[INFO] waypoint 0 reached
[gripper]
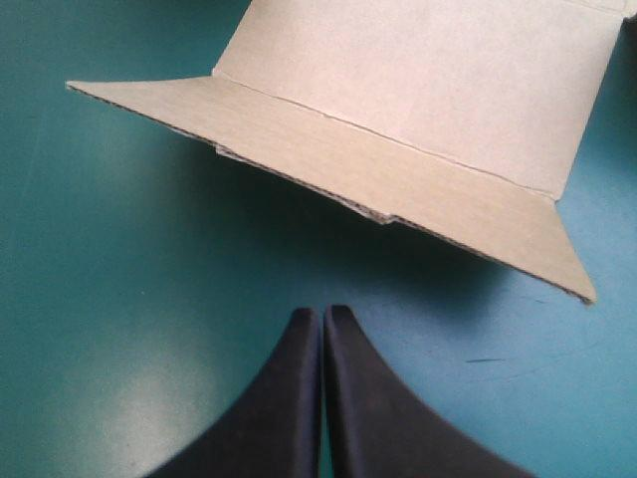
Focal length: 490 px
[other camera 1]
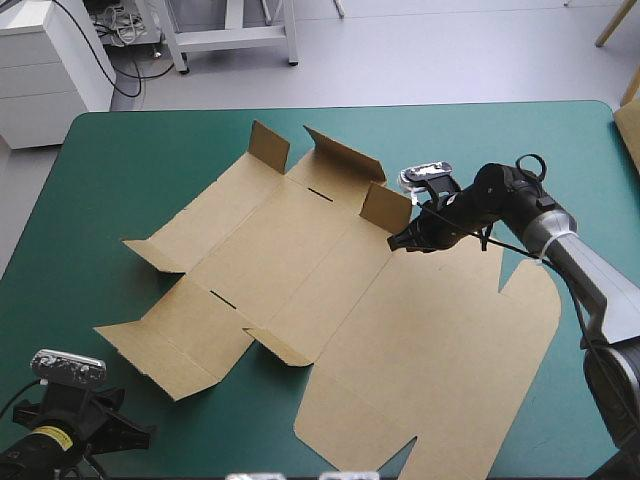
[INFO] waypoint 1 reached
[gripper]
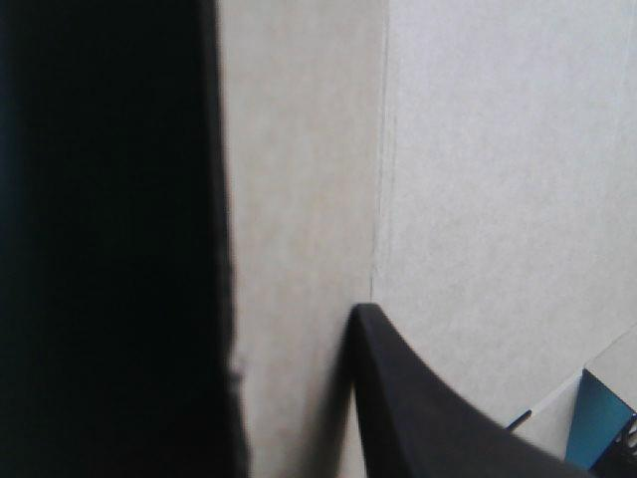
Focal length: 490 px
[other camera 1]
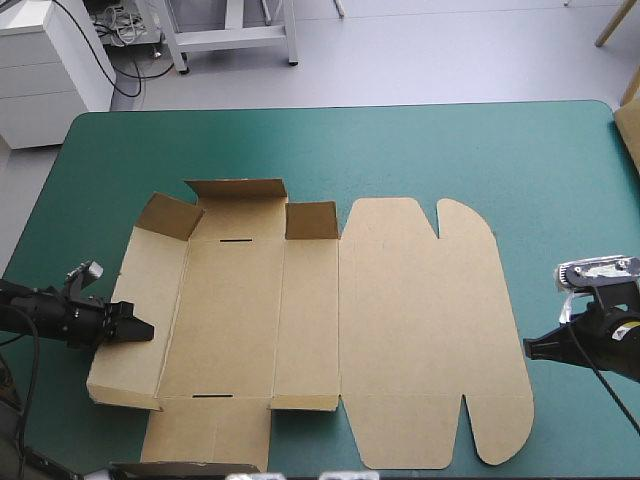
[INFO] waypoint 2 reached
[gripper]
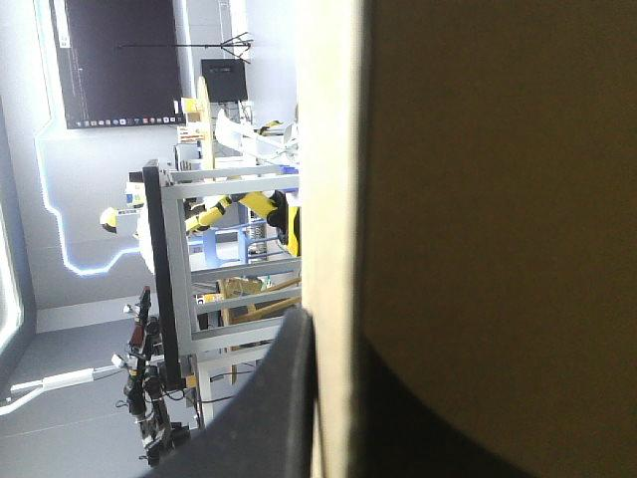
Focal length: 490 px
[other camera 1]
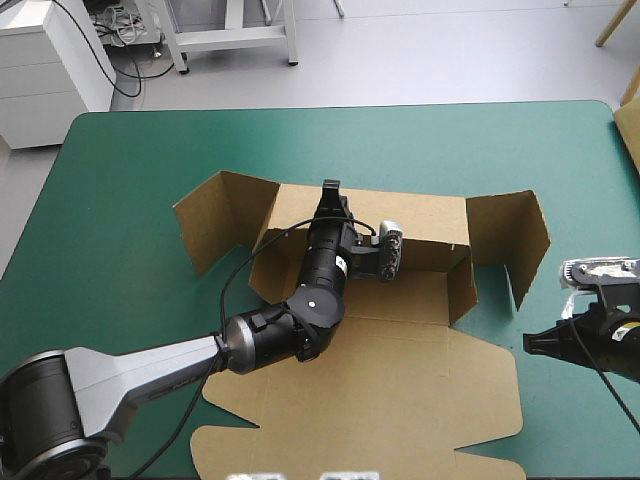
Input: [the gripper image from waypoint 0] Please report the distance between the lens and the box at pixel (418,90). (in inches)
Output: 9.5 inches.
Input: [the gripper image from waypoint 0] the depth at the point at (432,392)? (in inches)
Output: 7.9 inches.
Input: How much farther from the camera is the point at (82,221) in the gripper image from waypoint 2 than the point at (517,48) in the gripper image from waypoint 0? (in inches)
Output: 225.1 inches.
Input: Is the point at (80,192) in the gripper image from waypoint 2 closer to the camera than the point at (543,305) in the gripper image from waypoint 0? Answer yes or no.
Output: No.
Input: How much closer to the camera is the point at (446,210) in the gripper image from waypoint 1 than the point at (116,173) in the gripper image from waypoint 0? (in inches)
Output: 3.1 inches.
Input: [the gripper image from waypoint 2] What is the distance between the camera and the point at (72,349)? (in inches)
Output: 216.2 inches.
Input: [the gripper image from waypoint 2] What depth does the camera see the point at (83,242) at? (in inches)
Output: 236.9 inches.
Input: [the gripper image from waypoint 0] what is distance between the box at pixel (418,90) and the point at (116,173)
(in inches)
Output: 6.0 inches.
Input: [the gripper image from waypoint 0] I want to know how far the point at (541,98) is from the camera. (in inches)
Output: 9.2 inches.
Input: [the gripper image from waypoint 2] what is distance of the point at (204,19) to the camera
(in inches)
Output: 231.4 inches.
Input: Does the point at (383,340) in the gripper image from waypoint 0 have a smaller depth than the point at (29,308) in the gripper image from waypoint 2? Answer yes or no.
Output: Yes.
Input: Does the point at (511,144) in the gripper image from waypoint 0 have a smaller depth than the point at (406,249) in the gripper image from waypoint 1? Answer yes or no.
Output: No.
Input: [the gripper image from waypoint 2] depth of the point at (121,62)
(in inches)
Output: 226.1 inches.
